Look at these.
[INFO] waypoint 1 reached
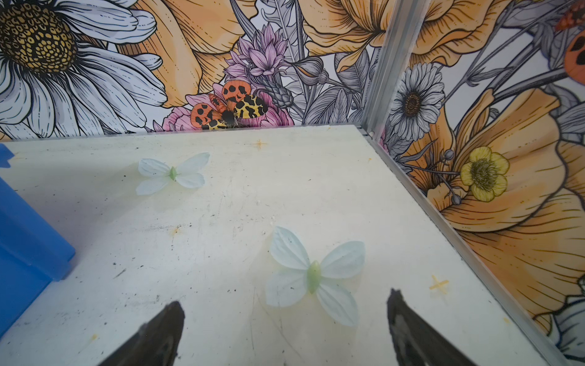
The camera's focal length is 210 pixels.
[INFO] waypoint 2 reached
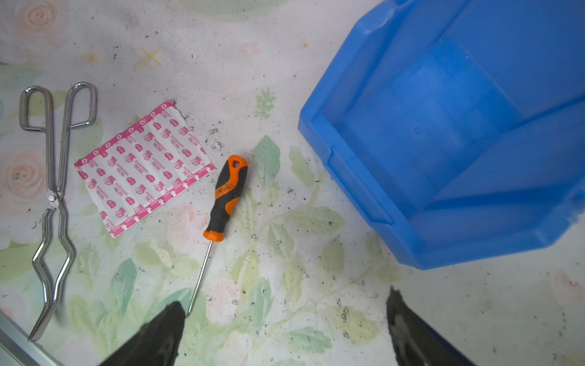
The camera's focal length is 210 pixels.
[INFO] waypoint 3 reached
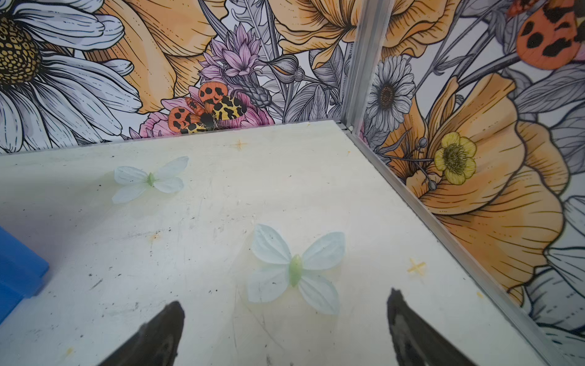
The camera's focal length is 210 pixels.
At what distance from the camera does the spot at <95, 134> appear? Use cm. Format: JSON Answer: {"estimate_cm": 38.5}
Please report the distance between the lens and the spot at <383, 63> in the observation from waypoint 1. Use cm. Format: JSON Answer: {"estimate_cm": 41.2}
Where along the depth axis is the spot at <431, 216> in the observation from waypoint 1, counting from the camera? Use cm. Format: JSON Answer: {"estimate_cm": 26.2}
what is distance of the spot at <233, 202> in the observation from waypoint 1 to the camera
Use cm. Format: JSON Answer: {"estimate_cm": 26.3}
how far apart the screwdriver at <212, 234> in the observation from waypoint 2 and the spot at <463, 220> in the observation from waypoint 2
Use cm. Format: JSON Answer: {"estimate_cm": 20.5}
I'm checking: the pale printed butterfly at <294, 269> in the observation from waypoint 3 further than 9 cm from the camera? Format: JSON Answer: {"estimate": true}
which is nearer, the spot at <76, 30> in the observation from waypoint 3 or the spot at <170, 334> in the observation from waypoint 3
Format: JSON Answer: {"estimate": "spot at <170, 334> in the observation from waypoint 3"}
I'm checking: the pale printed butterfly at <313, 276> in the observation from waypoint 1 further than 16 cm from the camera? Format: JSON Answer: {"estimate": true}
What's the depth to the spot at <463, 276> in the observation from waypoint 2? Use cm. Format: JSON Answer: {"estimate_cm": 21.3}
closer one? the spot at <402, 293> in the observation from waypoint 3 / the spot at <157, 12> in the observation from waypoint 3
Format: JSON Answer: {"estimate": "spot at <402, 293> in the observation from waypoint 3"}
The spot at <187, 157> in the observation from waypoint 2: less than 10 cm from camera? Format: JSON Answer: {"estimate": false}
